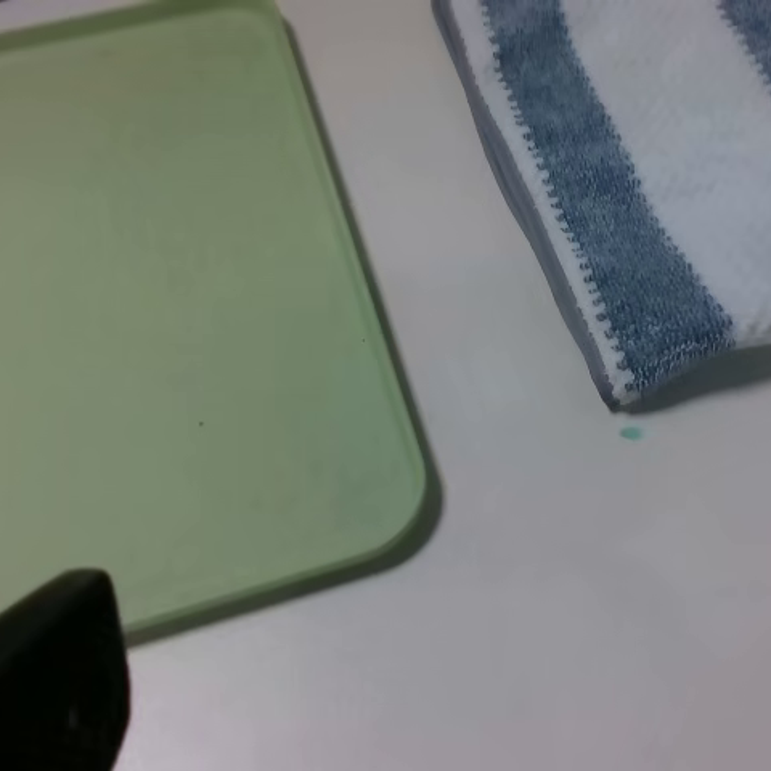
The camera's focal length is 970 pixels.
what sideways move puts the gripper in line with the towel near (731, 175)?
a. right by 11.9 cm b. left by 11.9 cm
a
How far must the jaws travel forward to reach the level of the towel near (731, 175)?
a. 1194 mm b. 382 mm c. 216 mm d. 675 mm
b
